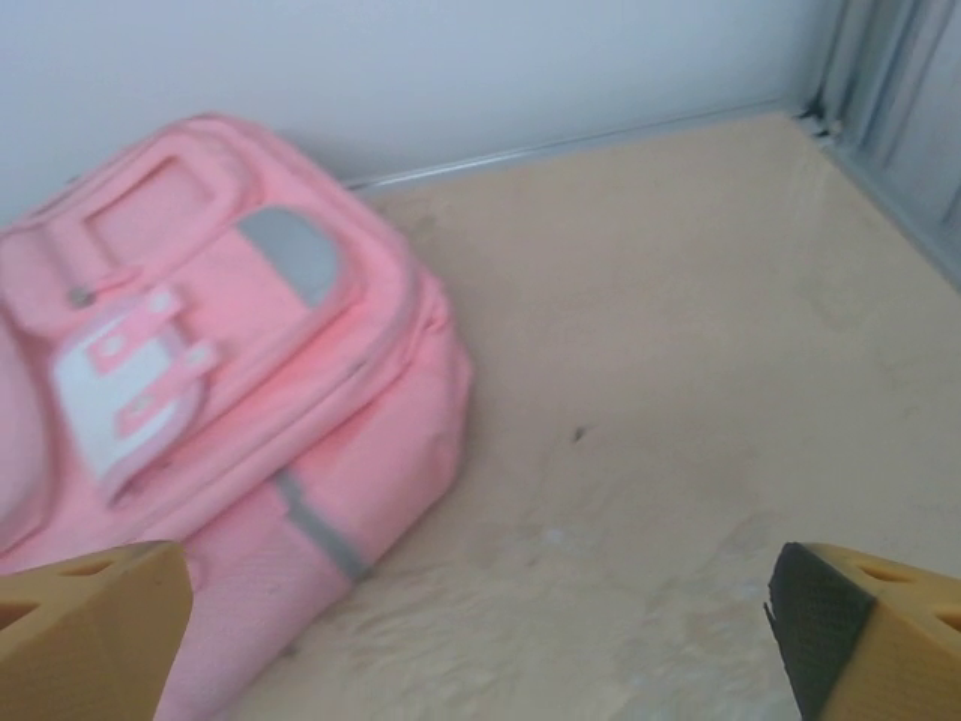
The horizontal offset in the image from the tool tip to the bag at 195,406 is 13.0 centimetres to the left.
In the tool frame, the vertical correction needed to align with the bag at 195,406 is 6.7 centimetres down.
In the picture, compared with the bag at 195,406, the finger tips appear lower.
